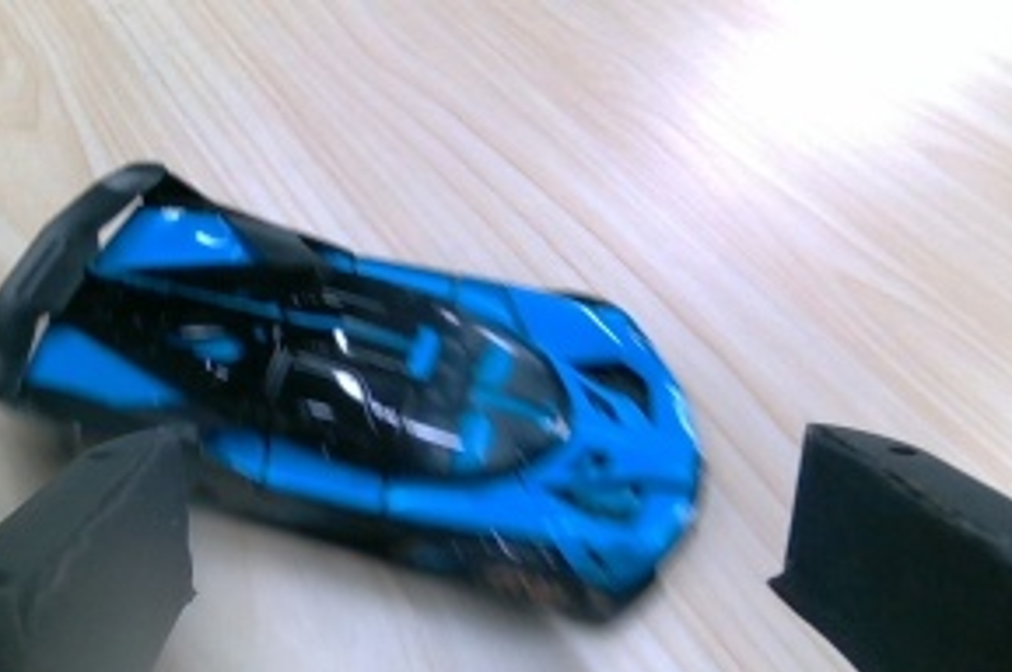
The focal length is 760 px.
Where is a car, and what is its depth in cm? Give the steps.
Location: (432, 414)
Edge pixels: (12, 273), (695, 494)
Size in pixels = sqrt((695 - 12)^2 + (494 - 273)^2) = 718 px
Real size ≈ 15.1 cm
Depth = focal length * real size / size in pixels = 760 * 15.1 / 718 = 16.0 cm
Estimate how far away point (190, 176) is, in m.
0.224
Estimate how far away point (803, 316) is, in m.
0.204
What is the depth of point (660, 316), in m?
0.202
